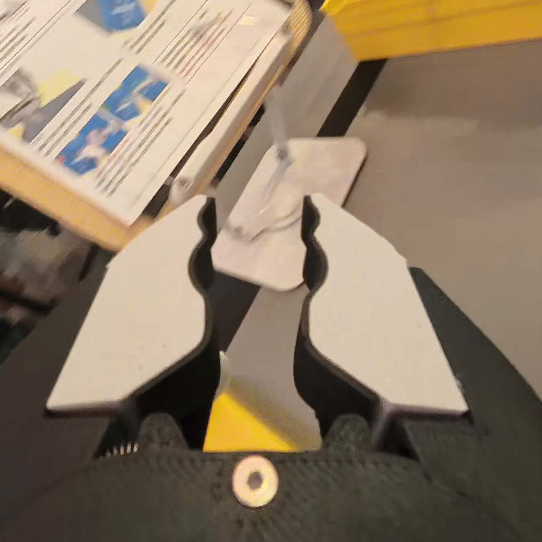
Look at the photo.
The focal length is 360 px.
### For this image, determine the depth of the yellow bin at (x=480, y=2). Answer in centimeters. Number only.
38.3

### For this image, determine the depth of the spot at pixel (x=428, y=213). Answer in centimeters. Number only.
37.4

### For this image, determine the depth of the grey metal plate at (x=321, y=166). Answer in centimeters. Number only.
47.5

### For this image, determine the depth of the thin upright rod at (x=277, y=134). Answer in centimeters. Number only.
46.0

### For this image, determine the depth of the spot at pixel (x=330, y=280). Answer in centimeters. Number only.
8.9

### For this image, determine the depth of the spot at pixel (x=357, y=75). Answer in centimeters. Number only.
53.1

### the spot at pixel (x=313, y=222) further from lens than the spot at pixel (x=101, y=47)
Write 1 for yes and 0 for no.
0

